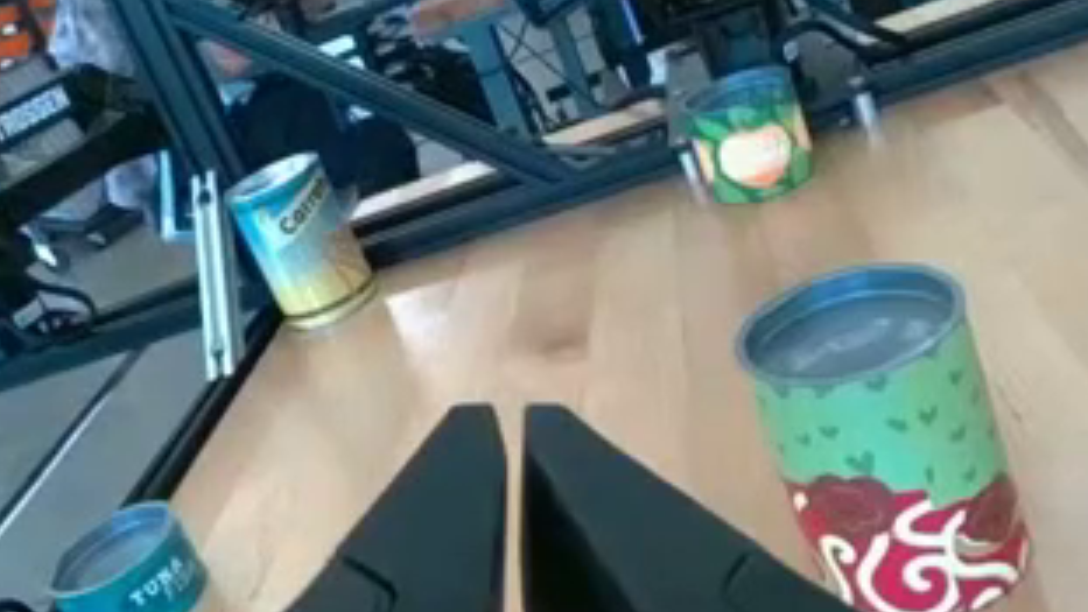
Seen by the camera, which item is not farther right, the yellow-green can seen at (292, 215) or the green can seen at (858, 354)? The yellow-green can.
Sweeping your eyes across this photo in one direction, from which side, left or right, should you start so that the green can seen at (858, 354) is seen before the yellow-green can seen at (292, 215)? Right.
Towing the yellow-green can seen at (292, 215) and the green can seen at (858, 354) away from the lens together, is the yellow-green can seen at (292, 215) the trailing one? No.
